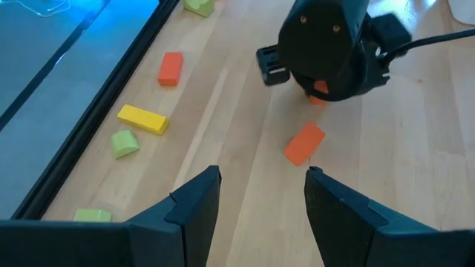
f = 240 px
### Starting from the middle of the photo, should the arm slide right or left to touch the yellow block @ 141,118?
Left.

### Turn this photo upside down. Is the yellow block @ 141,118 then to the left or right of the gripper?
Right.

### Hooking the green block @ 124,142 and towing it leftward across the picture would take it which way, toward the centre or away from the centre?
Away from the centre.

